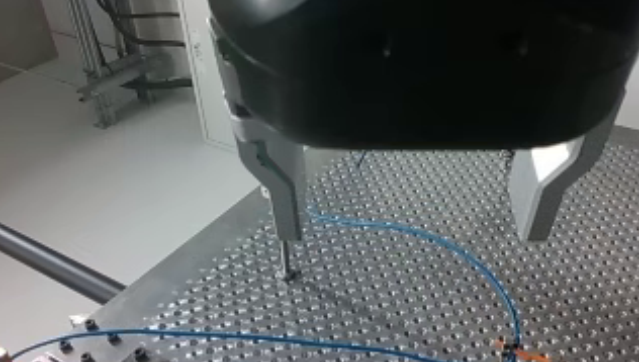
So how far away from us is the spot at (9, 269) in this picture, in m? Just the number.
1.85
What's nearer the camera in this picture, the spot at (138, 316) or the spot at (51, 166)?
spot at (138, 316)
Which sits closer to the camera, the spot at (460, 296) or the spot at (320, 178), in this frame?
spot at (460, 296)
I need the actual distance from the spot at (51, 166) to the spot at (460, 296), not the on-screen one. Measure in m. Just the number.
1.94
